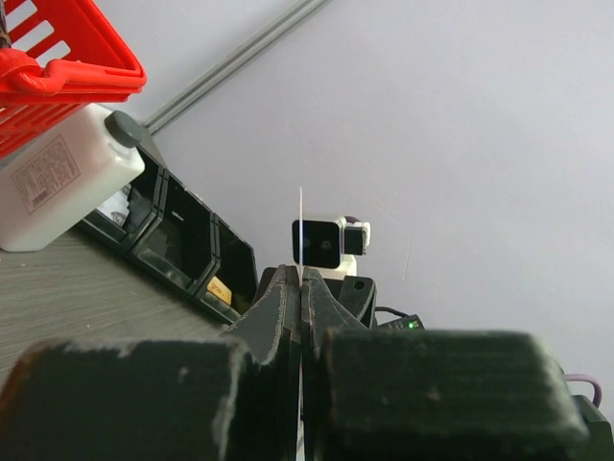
Please report how much more distance separates the camera from the spot at (235, 120) than from the spot at (255, 337). Answer in centimetres. Tell me briefly.
Roughly 75.8 cm farther from the camera.
Please report how much more distance separates the camera from the spot at (258, 151) than from the spot at (551, 128). Answer in centimetres. Tell me briefly.
Roughly 13.2 cm farther from the camera.
What is the Euclidean distance between the spot at (551, 128) and the spot at (258, 151), in centimetres? Answer in a sentence.
That's roughly 57.4 cm.
Camera distance of the spot at (184, 47), in centimetres? Tell me briefly.
Roughly 73.5 cm from the viewpoint.
How far from the camera would you say the spot at (333, 89) is, in centimetres? Answer in a sentence.
The spot at (333, 89) sits about 78.9 cm away.
